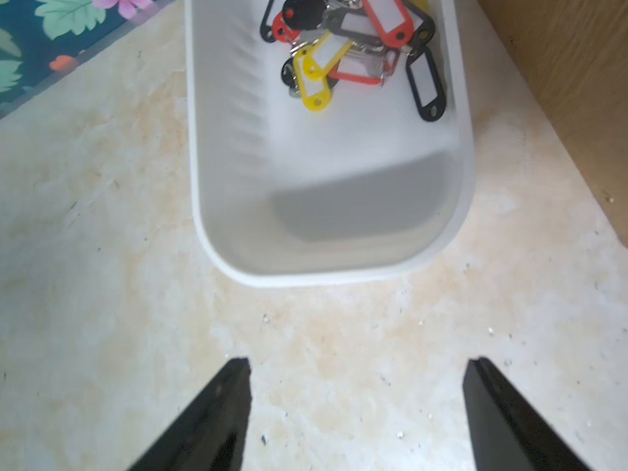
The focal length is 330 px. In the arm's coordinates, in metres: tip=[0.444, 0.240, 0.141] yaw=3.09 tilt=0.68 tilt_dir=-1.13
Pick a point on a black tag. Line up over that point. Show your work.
Black tag: pixel (302, 10)
Spot straight below the gripper: (415, 300)
Error right in the image ≈ -0.077 m
Error up in the image ≈ 0.191 m
Image right, in the arm's axes = (cos(yaw), sin(yaw)) = (cos(3.09), sin(3.09)) = (-0.999, 0.052)
Image up, in the arm's axes = (-sin(yaw), cos(yaw)) = (-0.052, -0.999)
Move = error right · image right + error up · image up = -0.077 · (-0.999, 0.052) + 0.191 · (-0.052, -0.999) = (0.067, -0.195) m
New position = tip + move = (0.444, 0.240) + (0.067, -0.195) = (0.511, 0.045) m
Length of the move = √(0.067² + (-0.195)²) = 0.206 m
Already lined up (within 0.02 m)? 0.206 ≥ 0.02, so no
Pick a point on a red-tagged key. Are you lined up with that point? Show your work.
Red-tagged key: pixel (390, 17)
Spot straight below the gripper: (415, 300)
Error right in the image ≈ -0.010 m
Error up in the image ≈ 0.169 m
Image right, in the arm's axes = (cos(yaw), sin(yaw)) = (cos(3.09), sin(3.09)) = (-0.999, 0.052)
Image up, in the arm's axes = (-sin(yaw), cos(yaw)) = (-0.052, -0.999)
Move = error right · image right + error up · image up = -0.010 · (-0.999, 0.052) + 0.169 · (-0.052, -0.999) = (0.001, -0.169) m
New position = tip + move = (0.444, 0.240) + (0.001, -0.169) = (0.445, 0.071) m
Length of the move = √(0.001² + (-0.169)²) = 0.169 m
Lined up (within 0.02 m)? 0.169 ≥ 0.02, so no
